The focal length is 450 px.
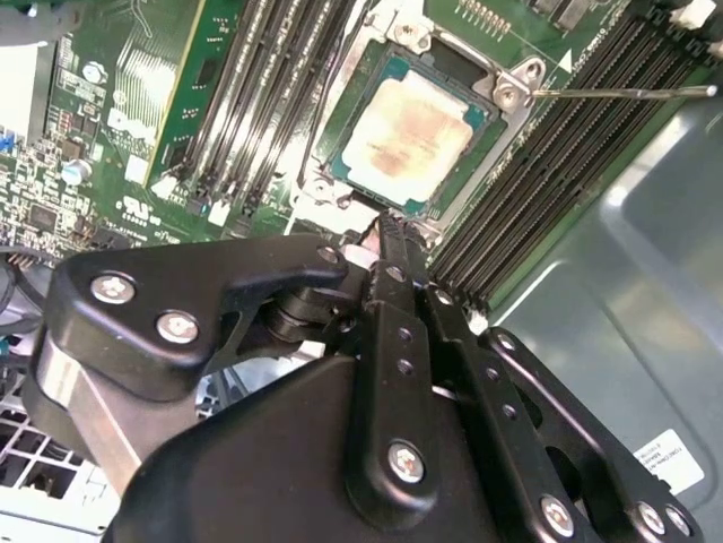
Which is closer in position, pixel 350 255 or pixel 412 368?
pixel 412 368

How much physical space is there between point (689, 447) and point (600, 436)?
0.192 feet

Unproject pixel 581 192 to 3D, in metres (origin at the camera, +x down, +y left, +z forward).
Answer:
(-0.034, -0.100, 0.200)

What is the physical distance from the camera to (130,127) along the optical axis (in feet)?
0.604

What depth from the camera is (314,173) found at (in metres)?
0.192

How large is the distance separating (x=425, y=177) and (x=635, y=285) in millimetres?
92

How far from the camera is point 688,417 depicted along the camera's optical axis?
0.134m

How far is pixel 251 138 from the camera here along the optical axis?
0.186 m

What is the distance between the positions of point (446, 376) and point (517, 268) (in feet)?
0.459

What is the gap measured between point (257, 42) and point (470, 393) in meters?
0.145

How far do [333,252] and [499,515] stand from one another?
0.230 ft

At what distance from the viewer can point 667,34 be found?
154mm

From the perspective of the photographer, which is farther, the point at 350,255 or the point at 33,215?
the point at 33,215

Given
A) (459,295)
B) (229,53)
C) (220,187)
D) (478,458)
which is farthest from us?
(459,295)

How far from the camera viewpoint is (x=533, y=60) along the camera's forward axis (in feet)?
0.553

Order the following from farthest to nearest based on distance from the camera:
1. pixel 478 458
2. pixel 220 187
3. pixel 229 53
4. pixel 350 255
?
pixel 220 187, pixel 229 53, pixel 350 255, pixel 478 458

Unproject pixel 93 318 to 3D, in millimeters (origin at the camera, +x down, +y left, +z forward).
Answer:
(7, 38, 63)

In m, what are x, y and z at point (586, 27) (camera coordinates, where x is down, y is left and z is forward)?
(-0.089, -0.084, 0.164)

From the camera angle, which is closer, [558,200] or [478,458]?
[478,458]

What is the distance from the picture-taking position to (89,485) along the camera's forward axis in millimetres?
218

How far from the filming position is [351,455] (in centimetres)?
6.4

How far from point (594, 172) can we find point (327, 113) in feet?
0.386

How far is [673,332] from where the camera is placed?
149 millimetres
